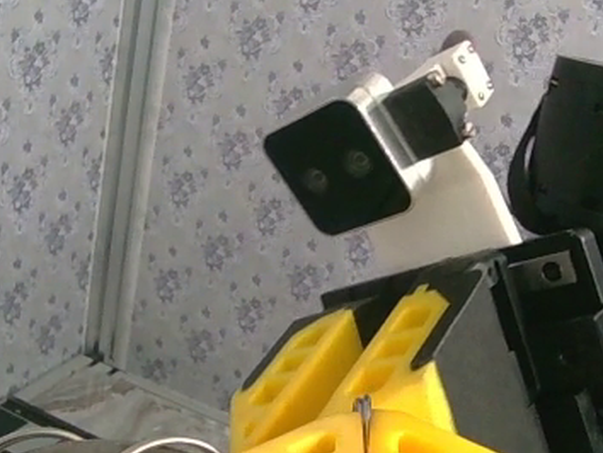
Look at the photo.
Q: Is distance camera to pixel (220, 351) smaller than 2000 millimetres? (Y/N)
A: Y
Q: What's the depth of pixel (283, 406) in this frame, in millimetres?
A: Depth: 170 millimetres.
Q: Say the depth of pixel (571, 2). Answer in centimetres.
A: Depth: 61.1 centimetres.
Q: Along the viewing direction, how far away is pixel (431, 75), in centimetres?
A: 19.8 centimetres, roughly.
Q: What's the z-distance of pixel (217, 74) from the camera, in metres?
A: That's 0.770 metres.
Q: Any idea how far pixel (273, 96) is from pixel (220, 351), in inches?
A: Estimated: 13.0 inches.
